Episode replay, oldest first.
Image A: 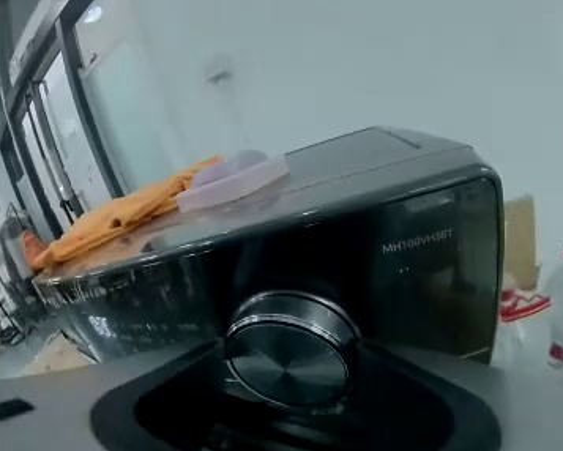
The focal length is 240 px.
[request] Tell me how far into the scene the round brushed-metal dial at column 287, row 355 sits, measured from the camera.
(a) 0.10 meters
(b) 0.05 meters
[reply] (a) 0.10 meters
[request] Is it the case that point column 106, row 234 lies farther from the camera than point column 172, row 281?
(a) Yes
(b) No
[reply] (a) Yes
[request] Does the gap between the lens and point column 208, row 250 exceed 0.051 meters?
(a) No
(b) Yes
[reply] (b) Yes
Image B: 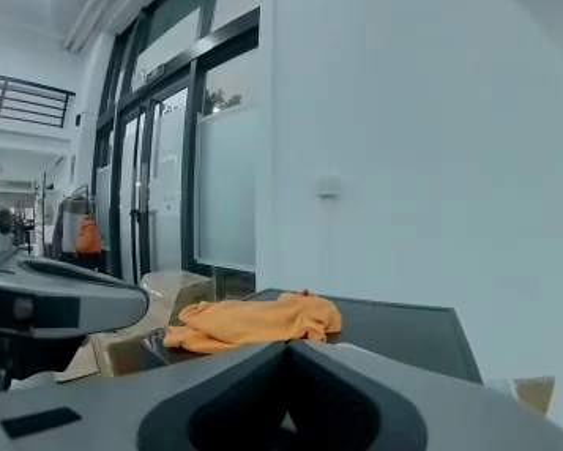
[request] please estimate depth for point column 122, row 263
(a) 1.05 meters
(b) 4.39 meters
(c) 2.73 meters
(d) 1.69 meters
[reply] (c) 2.73 meters
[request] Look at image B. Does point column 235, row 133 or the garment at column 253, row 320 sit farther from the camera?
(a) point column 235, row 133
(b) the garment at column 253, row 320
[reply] (a) point column 235, row 133
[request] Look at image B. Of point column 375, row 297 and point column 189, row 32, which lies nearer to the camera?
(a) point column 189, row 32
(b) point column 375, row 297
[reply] (b) point column 375, row 297
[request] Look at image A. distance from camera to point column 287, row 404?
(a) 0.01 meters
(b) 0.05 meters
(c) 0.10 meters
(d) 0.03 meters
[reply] (c) 0.10 meters
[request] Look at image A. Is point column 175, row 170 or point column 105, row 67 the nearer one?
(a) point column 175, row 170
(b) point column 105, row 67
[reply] (a) point column 175, row 170
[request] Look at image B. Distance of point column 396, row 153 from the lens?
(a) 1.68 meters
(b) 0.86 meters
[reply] (b) 0.86 meters
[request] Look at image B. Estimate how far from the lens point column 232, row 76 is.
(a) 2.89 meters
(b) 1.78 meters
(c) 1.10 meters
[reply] (b) 1.78 meters
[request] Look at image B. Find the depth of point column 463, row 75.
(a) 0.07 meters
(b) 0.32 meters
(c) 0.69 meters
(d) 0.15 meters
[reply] (c) 0.69 meters
